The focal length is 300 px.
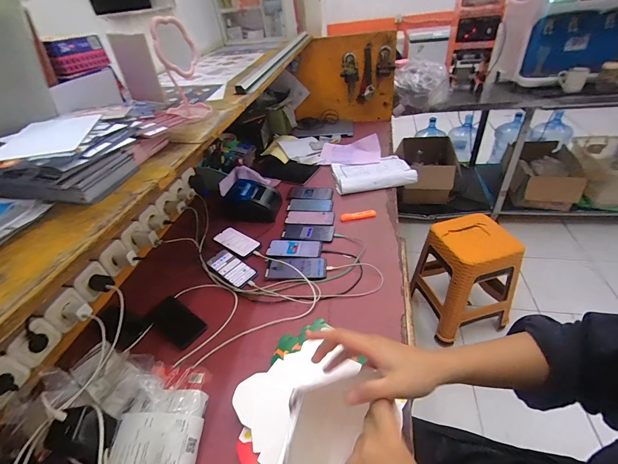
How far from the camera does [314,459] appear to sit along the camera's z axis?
367mm

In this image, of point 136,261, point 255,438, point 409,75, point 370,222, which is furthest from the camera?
point 409,75

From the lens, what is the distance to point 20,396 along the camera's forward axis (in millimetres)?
535

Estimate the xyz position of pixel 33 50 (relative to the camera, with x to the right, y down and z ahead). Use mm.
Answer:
(-458, -300, 499)

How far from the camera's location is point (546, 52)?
6.222ft

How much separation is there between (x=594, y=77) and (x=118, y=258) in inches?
109.18

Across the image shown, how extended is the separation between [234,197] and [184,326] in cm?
53.8

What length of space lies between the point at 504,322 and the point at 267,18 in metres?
1.87

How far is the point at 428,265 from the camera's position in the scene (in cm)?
164.7

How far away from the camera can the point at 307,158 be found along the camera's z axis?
1425 millimetres

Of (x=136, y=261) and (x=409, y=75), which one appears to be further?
(x=409, y=75)

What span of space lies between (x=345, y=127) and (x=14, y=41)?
1.39 m

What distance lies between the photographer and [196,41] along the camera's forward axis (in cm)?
150.0

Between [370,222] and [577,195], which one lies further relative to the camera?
[577,195]

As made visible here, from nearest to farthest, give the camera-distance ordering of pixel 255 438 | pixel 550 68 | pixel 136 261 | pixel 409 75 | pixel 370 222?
pixel 255 438 < pixel 136 261 < pixel 370 222 < pixel 409 75 < pixel 550 68

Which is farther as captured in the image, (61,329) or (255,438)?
(61,329)

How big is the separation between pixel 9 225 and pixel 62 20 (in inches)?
29.03

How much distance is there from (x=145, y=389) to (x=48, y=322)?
0.995ft

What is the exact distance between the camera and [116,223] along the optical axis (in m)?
0.38

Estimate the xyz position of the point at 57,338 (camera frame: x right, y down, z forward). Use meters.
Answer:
(-0.549, 0.232, 0.658)

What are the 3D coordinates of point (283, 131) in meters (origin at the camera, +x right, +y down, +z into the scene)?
(-0.140, -0.560, 1.672)

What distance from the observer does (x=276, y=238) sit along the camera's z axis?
966 mm

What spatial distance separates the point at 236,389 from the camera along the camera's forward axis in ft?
1.89
